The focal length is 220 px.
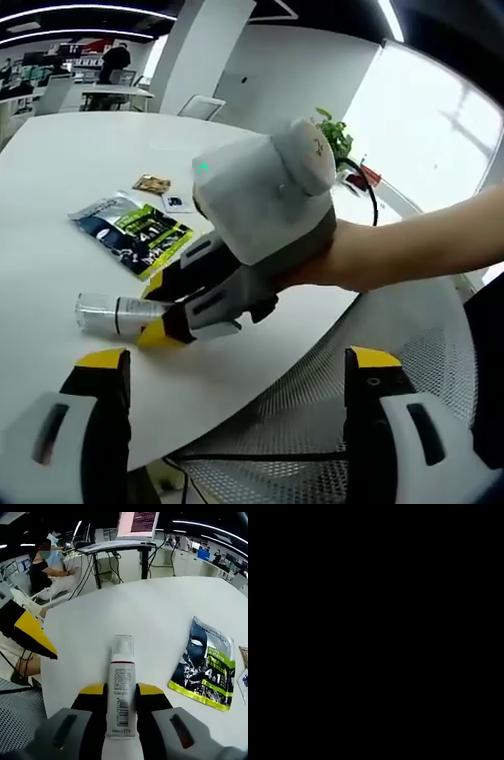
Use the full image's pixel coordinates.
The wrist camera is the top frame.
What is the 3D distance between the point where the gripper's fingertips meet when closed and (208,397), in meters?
0.094

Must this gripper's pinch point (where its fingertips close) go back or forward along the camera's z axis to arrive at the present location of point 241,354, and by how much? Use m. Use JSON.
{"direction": "forward", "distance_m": 0.089}

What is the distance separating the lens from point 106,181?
333 mm

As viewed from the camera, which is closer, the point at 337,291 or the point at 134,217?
the point at 134,217

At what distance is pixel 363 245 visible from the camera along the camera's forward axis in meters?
0.135

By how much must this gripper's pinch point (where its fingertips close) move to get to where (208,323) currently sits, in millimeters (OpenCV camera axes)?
(-18, -3, 13)

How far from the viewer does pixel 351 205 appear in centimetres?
91.6

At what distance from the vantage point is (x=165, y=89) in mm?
2058

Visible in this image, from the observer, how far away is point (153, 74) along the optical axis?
6.926 feet

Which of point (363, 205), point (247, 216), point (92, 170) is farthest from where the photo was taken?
point (363, 205)

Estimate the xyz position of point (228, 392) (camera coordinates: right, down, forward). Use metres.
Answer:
(-0.019, 0.131, 0.177)

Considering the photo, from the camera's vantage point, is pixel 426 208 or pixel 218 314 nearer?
pixel 218 314

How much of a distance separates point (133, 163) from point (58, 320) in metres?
0.392

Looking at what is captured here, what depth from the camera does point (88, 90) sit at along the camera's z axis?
1.323 m

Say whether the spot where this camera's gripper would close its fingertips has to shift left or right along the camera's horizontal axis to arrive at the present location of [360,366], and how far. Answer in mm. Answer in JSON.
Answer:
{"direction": "right", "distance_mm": 61}

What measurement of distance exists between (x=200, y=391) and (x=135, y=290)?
0.125 meters

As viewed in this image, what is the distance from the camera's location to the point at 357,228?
140mm

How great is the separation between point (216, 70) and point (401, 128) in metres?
2.474

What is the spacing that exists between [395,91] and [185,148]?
8.590 ft

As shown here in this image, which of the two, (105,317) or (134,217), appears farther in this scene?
(134,217)

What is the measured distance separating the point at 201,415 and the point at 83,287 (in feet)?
0.570

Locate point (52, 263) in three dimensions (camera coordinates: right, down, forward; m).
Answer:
(-0.228, 0.014, 0.178)

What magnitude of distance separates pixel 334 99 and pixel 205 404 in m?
2.995

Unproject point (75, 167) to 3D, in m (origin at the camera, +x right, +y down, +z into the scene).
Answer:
(-0.360, -0.175, 0.322)

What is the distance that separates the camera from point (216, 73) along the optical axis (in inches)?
89.97

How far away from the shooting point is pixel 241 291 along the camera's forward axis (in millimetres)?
137

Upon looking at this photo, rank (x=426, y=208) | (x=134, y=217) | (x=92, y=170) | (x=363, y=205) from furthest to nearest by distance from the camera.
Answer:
(x=426, y=208) → (x=363, y=205) → (x=92, y=170) → (x=134, y=217)
